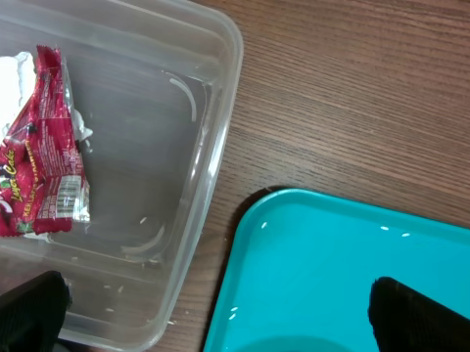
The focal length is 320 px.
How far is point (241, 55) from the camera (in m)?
0.16
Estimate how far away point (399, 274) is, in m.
0.28
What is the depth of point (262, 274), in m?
0.27
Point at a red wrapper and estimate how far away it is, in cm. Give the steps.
Location: (38, 189)
Edges: (31, 232), (58, 52)
Apparent size = sqrt((58 - 31)^2 + (232 - 52)^2) = 182 px
Real size ≈ 12.9 cm
Distance = focal length * real size / apparent size = 320 * 12.9 / 182 = 22.7 cm
